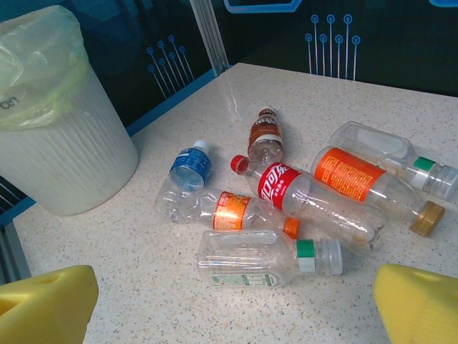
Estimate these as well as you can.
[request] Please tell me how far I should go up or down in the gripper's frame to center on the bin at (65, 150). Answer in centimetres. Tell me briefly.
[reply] It's 9.1 centimeters down in the gripper's frame.
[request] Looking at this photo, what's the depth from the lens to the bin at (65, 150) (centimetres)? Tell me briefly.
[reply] That's 44.8 centimeters.
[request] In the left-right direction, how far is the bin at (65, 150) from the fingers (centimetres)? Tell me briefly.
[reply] Should be 26.8 centimeters to the left.
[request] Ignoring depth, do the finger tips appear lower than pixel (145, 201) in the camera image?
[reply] Yes.
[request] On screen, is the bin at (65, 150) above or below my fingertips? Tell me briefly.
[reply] The bin at (65, 150) appears above the fingertips in the picture.
